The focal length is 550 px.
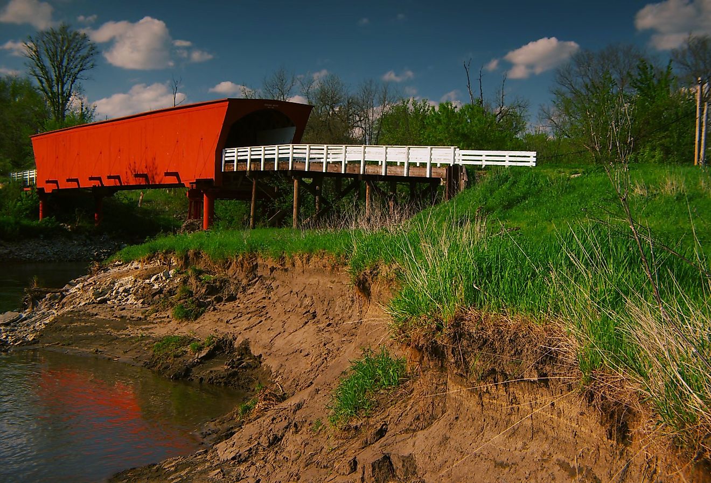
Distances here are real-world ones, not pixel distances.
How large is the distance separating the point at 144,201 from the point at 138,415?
47.1 m

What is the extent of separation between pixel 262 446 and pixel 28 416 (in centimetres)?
463

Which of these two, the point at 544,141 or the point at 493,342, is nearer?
the point at 493,342

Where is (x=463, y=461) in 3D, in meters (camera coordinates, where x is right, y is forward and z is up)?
(0.96, 4.85, -1.95)

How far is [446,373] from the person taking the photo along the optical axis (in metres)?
5.71

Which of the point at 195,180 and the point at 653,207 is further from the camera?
the point at 195,180

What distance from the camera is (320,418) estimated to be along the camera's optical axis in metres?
6.78

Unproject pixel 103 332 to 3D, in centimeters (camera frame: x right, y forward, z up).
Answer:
(-636, 1385, -231)

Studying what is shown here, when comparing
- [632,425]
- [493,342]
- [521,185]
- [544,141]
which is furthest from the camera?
[544,141]

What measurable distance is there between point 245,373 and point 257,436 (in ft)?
10.4

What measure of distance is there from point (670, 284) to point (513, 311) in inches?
63.7

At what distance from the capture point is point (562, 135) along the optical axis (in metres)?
36.1

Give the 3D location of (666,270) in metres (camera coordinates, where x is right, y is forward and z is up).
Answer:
(3.25, 5.72, -0.30)

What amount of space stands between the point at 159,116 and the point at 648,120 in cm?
2369

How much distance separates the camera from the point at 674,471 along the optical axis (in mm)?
3711

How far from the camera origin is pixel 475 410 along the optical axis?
5262 mm

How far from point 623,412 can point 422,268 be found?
2.91 meters

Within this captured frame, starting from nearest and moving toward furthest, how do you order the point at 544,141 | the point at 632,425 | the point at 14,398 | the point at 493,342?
the point at 632,425 → the point at 493,342 → the point at 14,398 → the point at 544,141

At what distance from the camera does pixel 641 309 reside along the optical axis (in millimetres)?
4785

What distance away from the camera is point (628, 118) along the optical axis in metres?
3.59

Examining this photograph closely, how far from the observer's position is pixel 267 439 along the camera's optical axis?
22.7 feet

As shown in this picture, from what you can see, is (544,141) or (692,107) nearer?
(692,107)

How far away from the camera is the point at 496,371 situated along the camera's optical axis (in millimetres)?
5219
